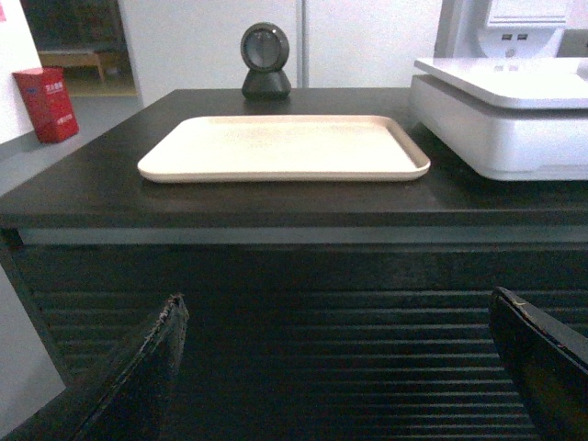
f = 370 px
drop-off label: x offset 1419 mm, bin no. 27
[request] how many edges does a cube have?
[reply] A cube has 12 edges.
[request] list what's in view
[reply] A beige tray, a round dark device on a stand, a red box, a white bulky unit, a black counter and two dark gripper fingers.
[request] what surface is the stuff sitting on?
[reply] Most of it sits on a glossy black counter with a grey front edge.
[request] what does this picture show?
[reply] A robot gripper's view of a black counter holding a flat beige tray, with a round dark device behind it, a red box to the left and a white unit to the right.
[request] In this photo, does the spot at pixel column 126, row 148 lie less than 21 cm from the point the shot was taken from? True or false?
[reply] False.
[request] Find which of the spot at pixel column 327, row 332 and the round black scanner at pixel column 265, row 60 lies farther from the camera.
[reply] The round black scanner at pixel column 265, row 60.
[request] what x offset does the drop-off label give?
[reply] 1419 mm
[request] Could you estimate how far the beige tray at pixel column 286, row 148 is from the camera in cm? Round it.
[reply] Approximately 46 cm.
